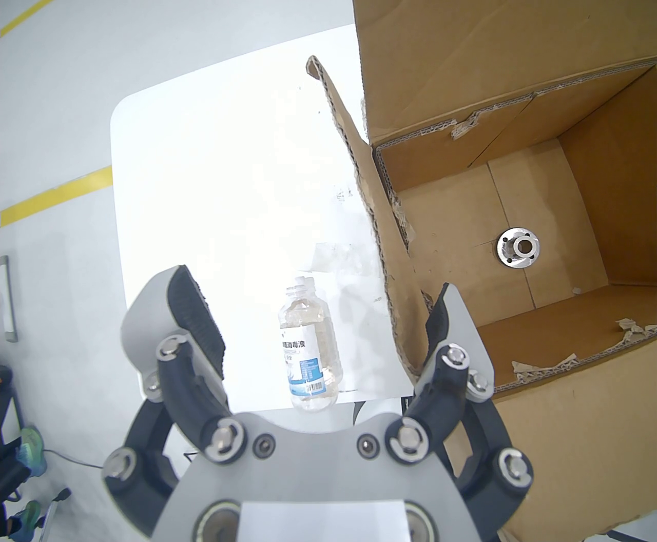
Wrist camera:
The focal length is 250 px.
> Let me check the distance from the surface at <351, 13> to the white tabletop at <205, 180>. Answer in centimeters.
Around 116.6 cm.
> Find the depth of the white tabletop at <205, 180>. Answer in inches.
Depth: 15.9 in.
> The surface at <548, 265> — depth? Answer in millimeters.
326 mm.
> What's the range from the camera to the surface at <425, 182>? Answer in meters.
Roughly 0.347 m from the viewpoint.
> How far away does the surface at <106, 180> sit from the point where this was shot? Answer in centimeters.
Looks like 113.5 cm.
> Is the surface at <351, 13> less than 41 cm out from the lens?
no
